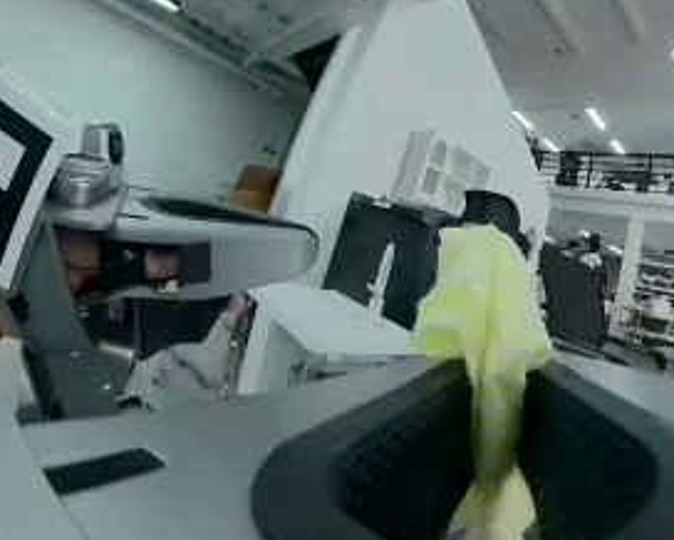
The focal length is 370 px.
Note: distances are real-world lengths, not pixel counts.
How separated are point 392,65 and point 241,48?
3164 millimetres

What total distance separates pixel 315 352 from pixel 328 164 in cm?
119.0

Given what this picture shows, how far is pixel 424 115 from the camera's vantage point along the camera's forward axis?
304.8 cm

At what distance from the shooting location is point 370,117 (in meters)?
2.081

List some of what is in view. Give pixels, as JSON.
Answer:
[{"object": "cloth", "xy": [477, 310]}]

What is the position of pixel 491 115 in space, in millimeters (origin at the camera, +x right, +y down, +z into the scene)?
(1588, -1649, 3559)

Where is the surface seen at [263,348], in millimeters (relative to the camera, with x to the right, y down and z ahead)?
(-379, 399, 2105)

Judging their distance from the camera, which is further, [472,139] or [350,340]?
[472,139]

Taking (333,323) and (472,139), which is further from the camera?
(472,139)

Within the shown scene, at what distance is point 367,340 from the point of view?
141.2 cm

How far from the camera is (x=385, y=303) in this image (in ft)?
6.514

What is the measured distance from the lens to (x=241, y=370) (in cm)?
234.0

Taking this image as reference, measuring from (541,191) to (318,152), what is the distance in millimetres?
3766

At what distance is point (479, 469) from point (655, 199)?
6.800 metres

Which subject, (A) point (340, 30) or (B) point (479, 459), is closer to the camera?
(B) point (479, 459)

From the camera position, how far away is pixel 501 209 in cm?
145.1

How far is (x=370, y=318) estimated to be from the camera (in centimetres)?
168.8

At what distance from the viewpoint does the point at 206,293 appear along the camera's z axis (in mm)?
171
